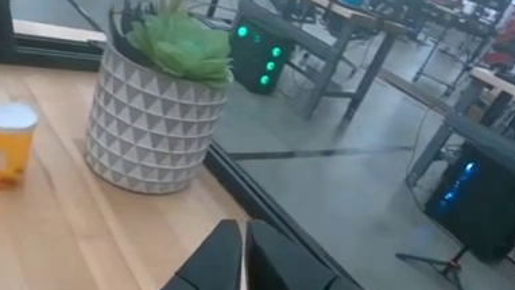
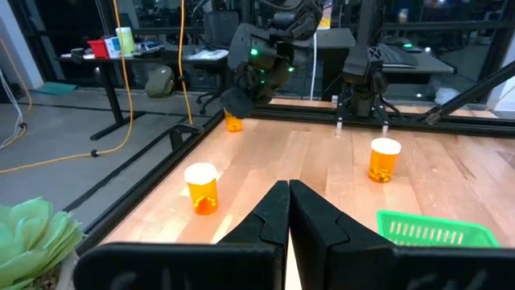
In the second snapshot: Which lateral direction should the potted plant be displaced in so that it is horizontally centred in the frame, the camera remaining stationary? Right
